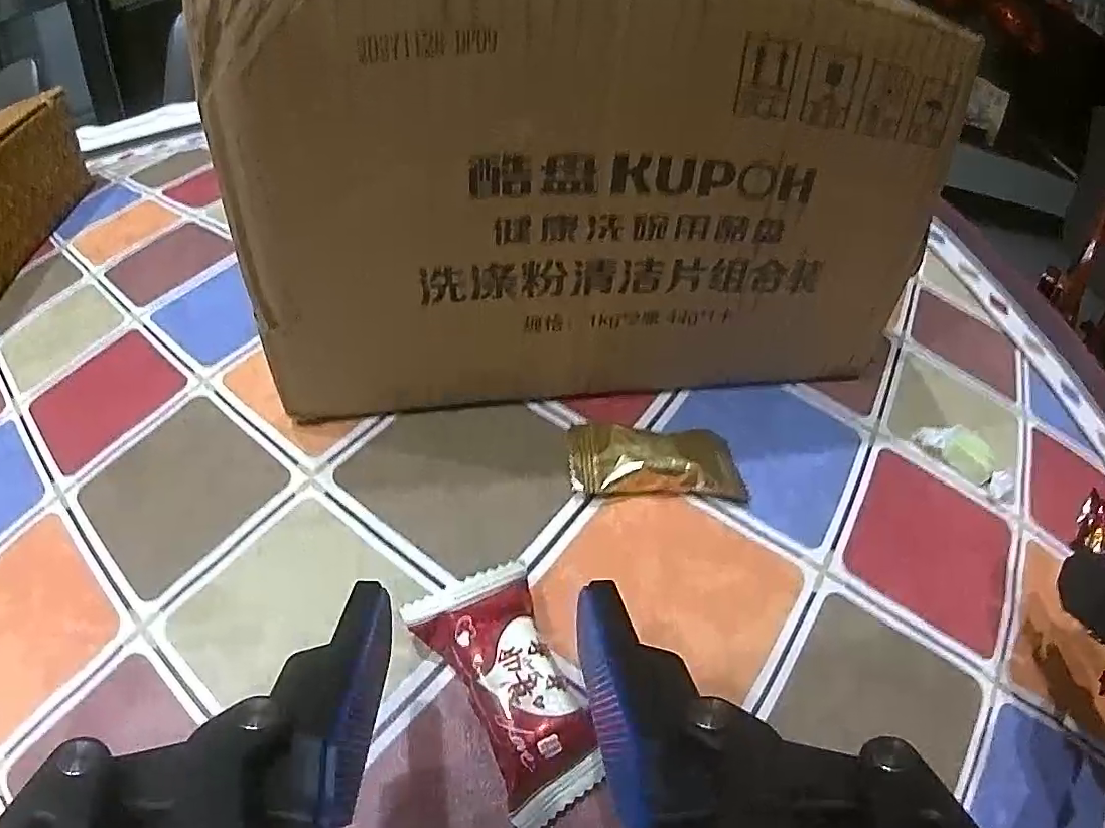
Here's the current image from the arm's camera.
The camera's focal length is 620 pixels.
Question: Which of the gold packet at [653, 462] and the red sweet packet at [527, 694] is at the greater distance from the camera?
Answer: I'd go with the gold packet.

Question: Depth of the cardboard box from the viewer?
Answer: 15.1 cm from the camera.

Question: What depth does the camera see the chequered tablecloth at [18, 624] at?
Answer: About 15.8 cm from the camera.

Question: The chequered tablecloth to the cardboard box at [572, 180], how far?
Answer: 22.1 cm or so.

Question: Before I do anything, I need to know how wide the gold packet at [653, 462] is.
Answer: I'd estimate 2.0 cm.

